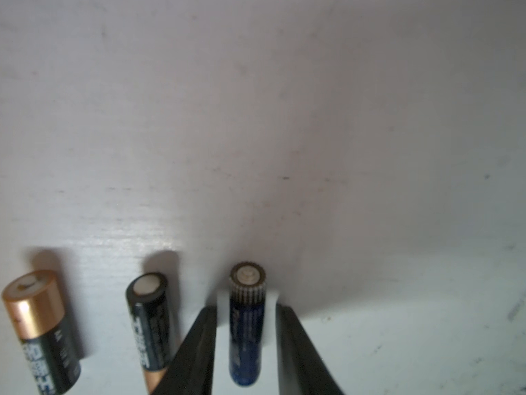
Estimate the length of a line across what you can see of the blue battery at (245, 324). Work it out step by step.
Real span ≈ 1.2 cm
Opposite edges: (229, 324), (263, 324)
Apparent span = 263 - 229 = 34 px
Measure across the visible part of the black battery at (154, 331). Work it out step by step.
Real span ≈ 1.2 cm
Opposite edges: (134, 333), (169, 331)
Apparent span = √((169 - 134)² + (333 - 331)²) = 35 px
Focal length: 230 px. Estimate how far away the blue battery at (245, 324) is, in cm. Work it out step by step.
Depth = focal length · real span / apparent span = 230 · 1.2 / 34 = 8.1 cm
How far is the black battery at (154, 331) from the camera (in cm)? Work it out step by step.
Depth = focal length · real span / apparent span = 230 · 1.2 / 35 = 7.9 cm
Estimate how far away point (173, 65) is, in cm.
6.2
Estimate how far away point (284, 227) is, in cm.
8.0
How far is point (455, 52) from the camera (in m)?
0.063
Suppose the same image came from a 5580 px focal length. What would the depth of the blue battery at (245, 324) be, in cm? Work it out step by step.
Depth = focal length · real span / apparent span = 5580 · 1.2 / 34 = 196.9 cm
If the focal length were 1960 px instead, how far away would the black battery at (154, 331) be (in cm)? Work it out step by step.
Depth = focal length · real span / apparent span = 1960 · 1.2 / 35 = 67.2 cm
